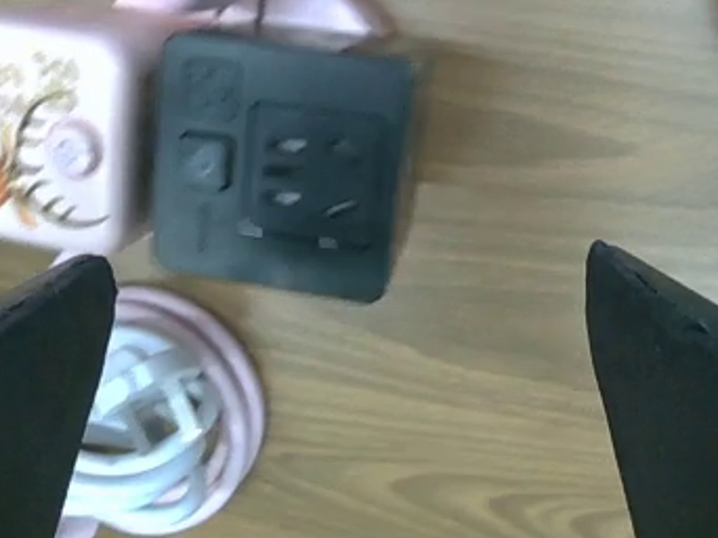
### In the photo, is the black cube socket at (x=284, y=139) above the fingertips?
yes

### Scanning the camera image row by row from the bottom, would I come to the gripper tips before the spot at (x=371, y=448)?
no

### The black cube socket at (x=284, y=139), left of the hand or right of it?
left

